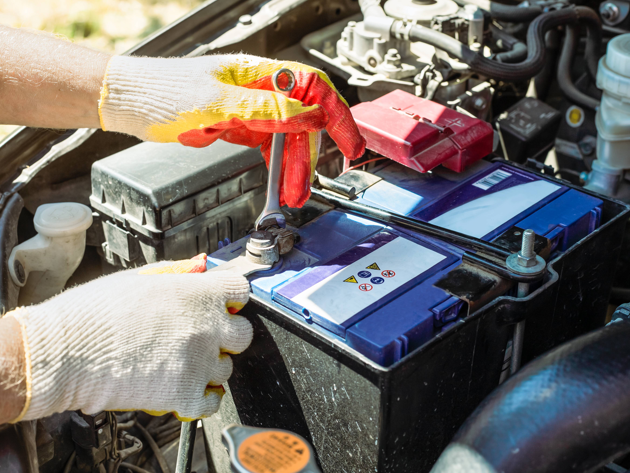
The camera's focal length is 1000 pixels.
Query: The length of the red terminal cover at x=422, y=133 is what? Use millimeters.
Result: 112
Query: Give your best guess for how wide the metal hold-down rod at x=523, y=292 is. Use millimeters.
Result: 7
Query: Compute the norm of the vector from the red terminal cover at x=422, y=133 to the car battery at x=361, y=285. Use millimeters.
Result: 162
Query: Find the depth of the red terminal cover at x=422, y=133. Use millimeters.
Result: 757
Query: Which would the camera see as farther away: the metal hold-down rod at x=523, y=292 or the black fuse box cover at x=175, y=199?
Result: black fuse box cover
